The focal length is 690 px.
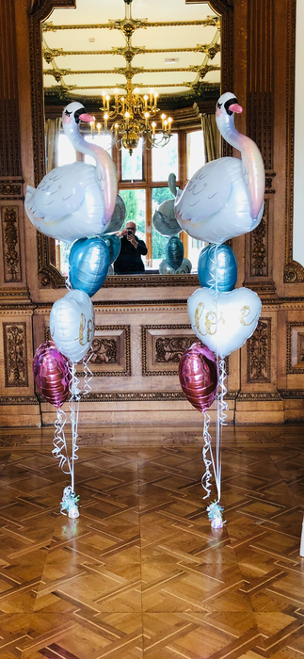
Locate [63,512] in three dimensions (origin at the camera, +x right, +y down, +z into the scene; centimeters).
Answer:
(-45, 92, 345)

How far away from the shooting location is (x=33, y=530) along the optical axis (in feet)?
10.7

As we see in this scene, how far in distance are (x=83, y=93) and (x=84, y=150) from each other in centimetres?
168

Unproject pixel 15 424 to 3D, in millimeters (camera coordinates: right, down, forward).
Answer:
(-1003, 695, 5039)

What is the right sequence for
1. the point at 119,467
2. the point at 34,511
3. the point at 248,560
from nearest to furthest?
the point at 248,560 → the point at 34,511 → the point at 119,467

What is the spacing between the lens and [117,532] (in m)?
3.22

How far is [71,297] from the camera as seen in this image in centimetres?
319

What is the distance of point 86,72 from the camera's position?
4691mm

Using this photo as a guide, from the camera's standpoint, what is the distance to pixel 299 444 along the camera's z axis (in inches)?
178

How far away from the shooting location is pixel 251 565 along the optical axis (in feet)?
9.46

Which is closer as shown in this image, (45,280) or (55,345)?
(55,345)

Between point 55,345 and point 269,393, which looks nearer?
point 55,345

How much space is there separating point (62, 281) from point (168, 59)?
1.70 meters

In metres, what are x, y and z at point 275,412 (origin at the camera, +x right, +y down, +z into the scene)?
(0.91, 0.61, 5.05)

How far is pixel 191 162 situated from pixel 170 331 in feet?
4.00

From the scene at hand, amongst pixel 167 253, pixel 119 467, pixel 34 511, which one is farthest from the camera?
pixel 167 253

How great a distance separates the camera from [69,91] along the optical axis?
4754 millimetres

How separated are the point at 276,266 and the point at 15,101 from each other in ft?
7.23

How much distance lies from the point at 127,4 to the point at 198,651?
4.06 metres

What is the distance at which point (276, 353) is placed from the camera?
505cm

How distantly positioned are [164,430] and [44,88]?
2.56 meters

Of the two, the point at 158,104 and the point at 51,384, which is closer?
the point at 51,384

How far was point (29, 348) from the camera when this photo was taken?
501cm
